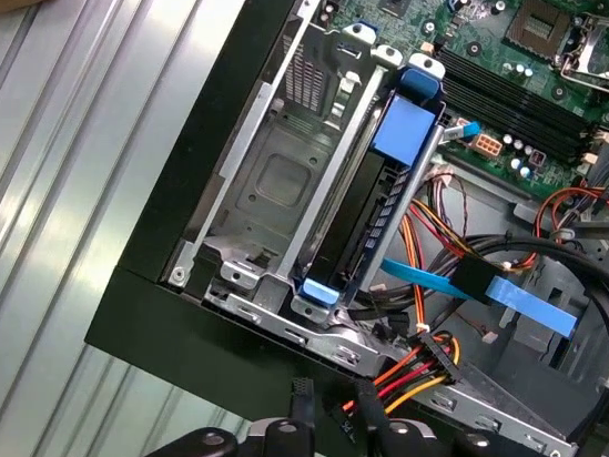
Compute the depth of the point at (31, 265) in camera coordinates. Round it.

Roughly 36 centimetres from the viewpoint.

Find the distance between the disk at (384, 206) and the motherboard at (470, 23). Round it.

Just about 22 centimetres.

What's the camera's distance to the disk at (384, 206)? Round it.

Roughly 21 centimetres.

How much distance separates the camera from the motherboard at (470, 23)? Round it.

It's roughly 34 centimetres from the lens.

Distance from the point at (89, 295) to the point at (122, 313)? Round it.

That's roughly 20 centimetres.

